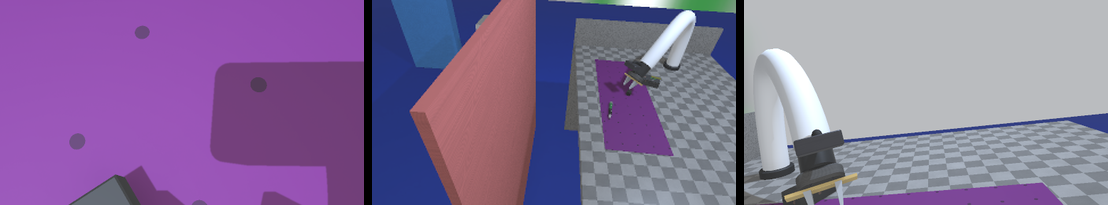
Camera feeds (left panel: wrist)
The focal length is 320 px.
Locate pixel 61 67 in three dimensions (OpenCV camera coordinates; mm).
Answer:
(-56, -16, 141)

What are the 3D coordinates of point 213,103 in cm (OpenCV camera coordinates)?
(1.4, 0.0, 13.7)

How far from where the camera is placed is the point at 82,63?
14.2 centimetres

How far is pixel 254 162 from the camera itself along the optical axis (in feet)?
0.427

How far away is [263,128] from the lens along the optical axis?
134 millimetres

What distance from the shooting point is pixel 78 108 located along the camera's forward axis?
13.6 cm

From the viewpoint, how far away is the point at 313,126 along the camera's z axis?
0.135 m

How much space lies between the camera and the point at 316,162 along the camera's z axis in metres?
0.130

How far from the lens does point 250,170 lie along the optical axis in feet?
0.424

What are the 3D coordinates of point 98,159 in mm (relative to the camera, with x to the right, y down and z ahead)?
(-35, 24, 130)

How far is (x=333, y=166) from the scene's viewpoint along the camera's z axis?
13.0 centimetres

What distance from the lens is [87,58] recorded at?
14.3cm
